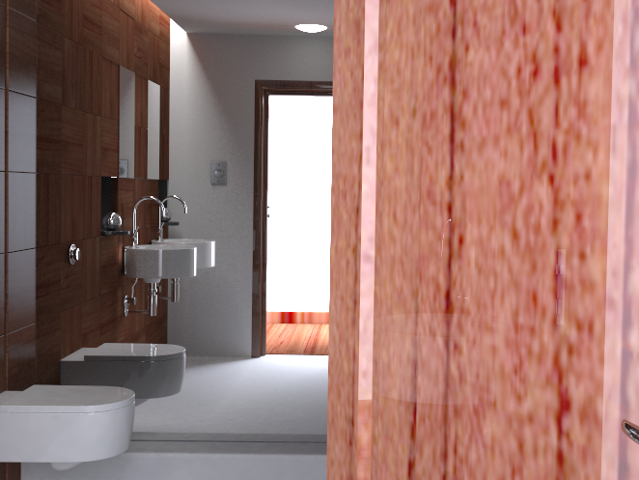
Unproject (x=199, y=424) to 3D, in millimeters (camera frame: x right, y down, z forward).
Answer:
(-514, 793, 3756)

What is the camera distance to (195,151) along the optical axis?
12.1ft

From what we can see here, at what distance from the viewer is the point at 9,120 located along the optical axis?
11.3ft

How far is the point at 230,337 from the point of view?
12.2 feet

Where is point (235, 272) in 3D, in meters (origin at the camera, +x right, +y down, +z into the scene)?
(-0.36, 0.14, 3.71)

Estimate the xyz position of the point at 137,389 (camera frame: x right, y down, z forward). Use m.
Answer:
(-0.78, 0.64, 3.76)

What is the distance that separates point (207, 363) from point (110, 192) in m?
0.84

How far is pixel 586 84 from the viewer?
0.58 m

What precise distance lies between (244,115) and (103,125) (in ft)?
1.96

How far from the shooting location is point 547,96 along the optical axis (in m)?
0.62

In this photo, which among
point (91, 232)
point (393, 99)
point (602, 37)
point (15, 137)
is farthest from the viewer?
point (91, 232)

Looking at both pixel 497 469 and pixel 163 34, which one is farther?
pixel 163 34

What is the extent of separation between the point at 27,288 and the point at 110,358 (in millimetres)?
452

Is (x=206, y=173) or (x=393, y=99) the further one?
(x=206, y=173)

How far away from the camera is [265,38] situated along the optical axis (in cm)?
365

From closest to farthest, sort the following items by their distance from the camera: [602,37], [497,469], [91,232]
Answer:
[602,37], [497,469], [91,232]

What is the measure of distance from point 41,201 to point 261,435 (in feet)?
4.49

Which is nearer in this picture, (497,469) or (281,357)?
(497,469)

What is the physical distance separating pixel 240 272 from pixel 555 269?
10.3 ft

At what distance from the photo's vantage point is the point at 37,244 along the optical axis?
3.75 metres

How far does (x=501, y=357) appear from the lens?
2.22 feet

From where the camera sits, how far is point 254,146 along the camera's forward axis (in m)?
3.67

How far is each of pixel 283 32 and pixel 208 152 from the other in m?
0.60
